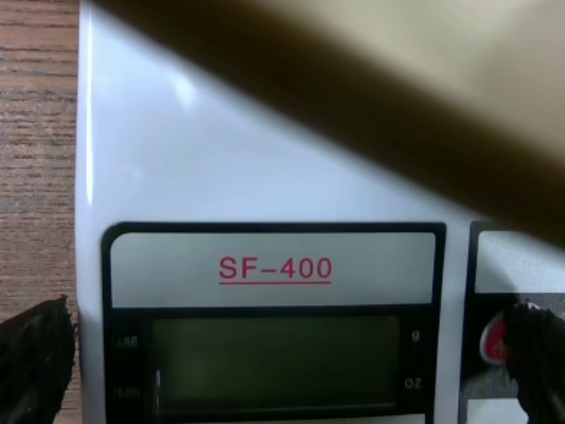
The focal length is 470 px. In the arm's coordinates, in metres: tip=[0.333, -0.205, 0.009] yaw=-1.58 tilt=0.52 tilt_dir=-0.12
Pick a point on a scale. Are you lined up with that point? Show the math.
Scale: pixel (271, 136)
Spot straight below the gripper: (296, 331)
Error right in the picture: about -0.005 m
Error up in the picture: about 0.039 m
Picture right, in the arm's axes = (cos(yaw), sin(yaw)) = (cos(-1.58), sin(-1.58)) = (-0.009, -1.000)
Picture up, in the arm's axes = (-sin(yaw), cos(yaw)) = (1.000, -0.009)
Move = error right * picture right + error up * picture up = -0.005 * (-0.009, -1.000) + 0.039 * (1.000, -0.009) = (0.039, 0.005) m
Goal = tip + move = (0.333, -0.205) + (0.039, 0.005) = (0.372, -0.200) m
Distance to move = sqrt(0.039^2 + 0.005^2) = 0.039 m
Lined up (within 0.02 m)? 0.039 >= 0.02, so no
